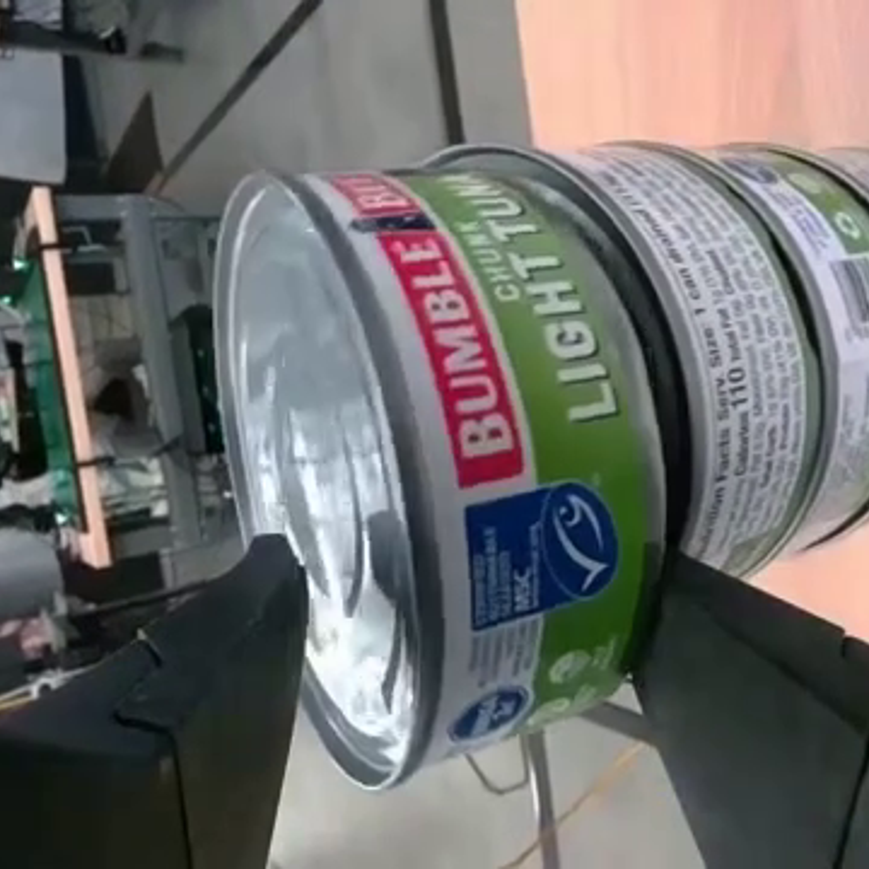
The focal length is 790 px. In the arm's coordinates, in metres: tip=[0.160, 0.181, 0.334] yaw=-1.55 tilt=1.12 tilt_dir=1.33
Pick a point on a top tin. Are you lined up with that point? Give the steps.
Top tin: at (440, 459)
Where the gripper would land, going straight down: (461, 579)
Gap right in the image ≈ 0.019 m (measured in the arm's xy plane; from this camera angle, the point appears left of the landing spot)
Gap up in the image ≈ 0.020 m
Image right, in the arm's axes = (cos(yaw), sin(yaw)) = (cos(-1.55), sin(-1.55)) = (0.021, -1.000)
Image up, in the arm's axes = (-sin(yaw), cos(yaw)) = (1.000, 0.021)
Move = gap right × image right + gap up × image up = 0.019 × (0.021, -1.000) + 0.020 × (1.000, 0.021) = (0.020, -0.019) m
Goal = tip + move = (0.160, 0.181) + (0.020, -0.019) = (0.180, 0.162) m
Length of the move = √(0.020² + (-0.019)²) = 0.028 m
Lined up (within 0.02 m)? 0.028 ≥ 0.02, so no
